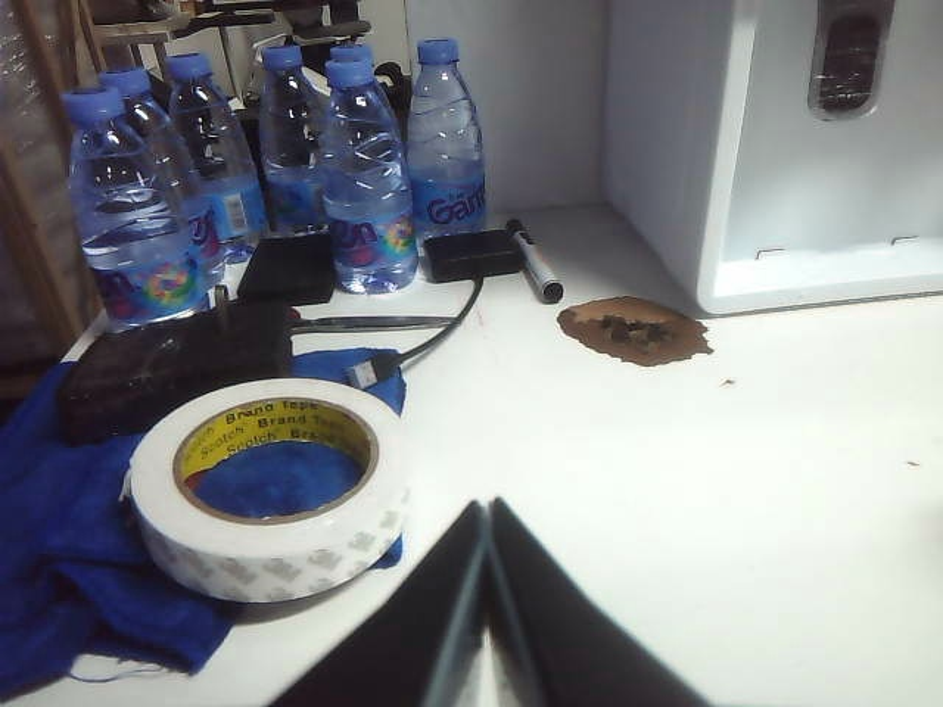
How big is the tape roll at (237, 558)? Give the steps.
Actual size: about 11.8 cm
Edge pixels: (134, 502), (405, 478)
Size in pixels = sqrt((405 - 134)^2 + (502 - 478)^2) = 272 px
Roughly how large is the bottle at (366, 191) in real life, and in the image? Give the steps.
Actual size: about 17.6 cm
Edge pixels: (356, 61), (375, 292)
Size in pixels = sqrt((375 - 356)^2 + (292 - 61)^2) = 232 px
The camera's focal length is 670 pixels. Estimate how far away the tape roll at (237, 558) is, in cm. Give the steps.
Distance from the camera = focal length * actual size / size in pixels = 670 * 11.8 / 272 = 29.1 cm
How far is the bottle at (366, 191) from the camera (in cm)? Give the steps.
Distance from the camera = focal length * actual size / size in pixels = 670 * 17.6 / 232 = 50.8 cm
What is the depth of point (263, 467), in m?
0.338
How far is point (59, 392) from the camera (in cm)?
37.1
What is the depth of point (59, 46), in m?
1.368
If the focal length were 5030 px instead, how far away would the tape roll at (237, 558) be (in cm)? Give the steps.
Distance from the camera = focal length * actual size / size in pixels = 5030 * 11.8 / 272 = 218.2 cm
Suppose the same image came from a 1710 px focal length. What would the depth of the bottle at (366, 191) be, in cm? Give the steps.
Distance from the camera = focal length * actual size / size in pixels = 1710 * 17.6 / 232 = 129.7 cm
